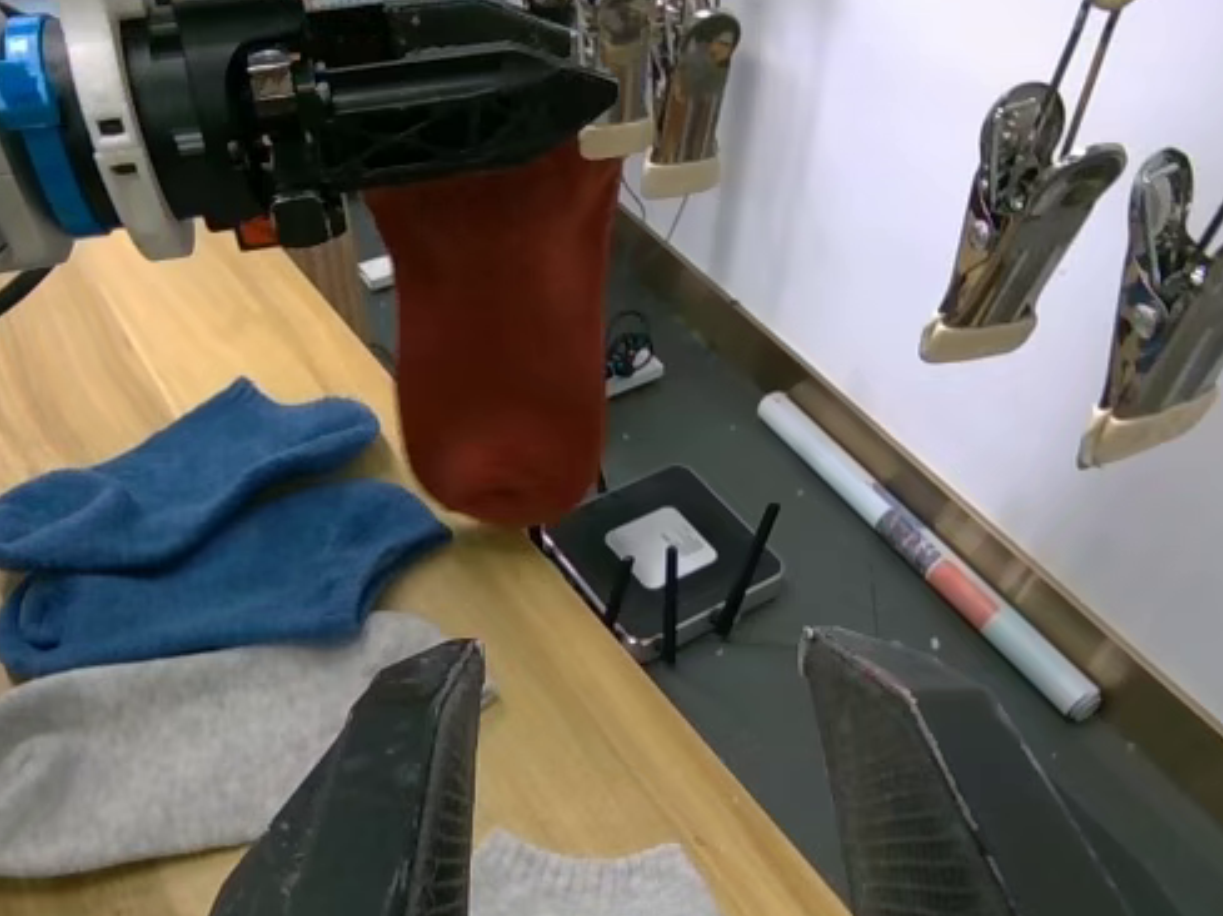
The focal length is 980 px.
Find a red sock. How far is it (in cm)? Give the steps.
Location: (513, 436)
Edge pixels: (402, 356), (604, 326)
Span in the image = √((604 − 402)² + (356 − 326)²) = 204 px
Physical span ≈ 7.4 cm
Distance = focal length × physical span ÷ span in the image = 980 × 7.4 ÷ 204 = 35.5 cm
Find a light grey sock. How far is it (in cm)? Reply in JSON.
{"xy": [91, 769], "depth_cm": 33.3}
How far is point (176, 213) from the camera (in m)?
0.237
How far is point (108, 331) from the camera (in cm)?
52.8
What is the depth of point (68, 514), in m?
0.416
